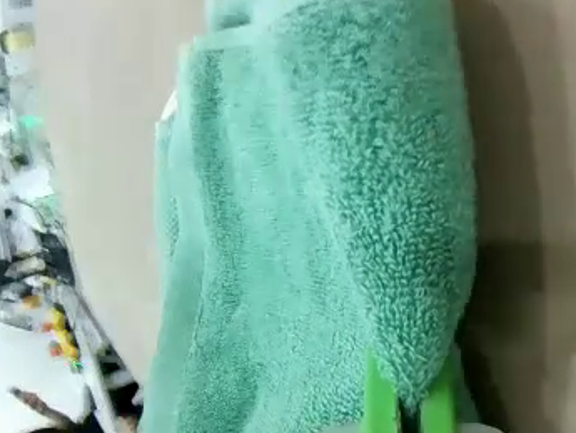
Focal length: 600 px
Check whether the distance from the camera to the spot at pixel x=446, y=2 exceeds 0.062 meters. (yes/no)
yes
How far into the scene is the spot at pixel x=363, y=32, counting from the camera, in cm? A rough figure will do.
12 centimeters
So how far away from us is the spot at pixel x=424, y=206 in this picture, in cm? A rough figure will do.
12 centimeters
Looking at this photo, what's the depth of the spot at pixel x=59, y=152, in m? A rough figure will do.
0.67 meters
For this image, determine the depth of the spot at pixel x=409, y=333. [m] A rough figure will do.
0.13 meters
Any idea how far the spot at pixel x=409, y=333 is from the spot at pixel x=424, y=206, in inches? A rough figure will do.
1 inch
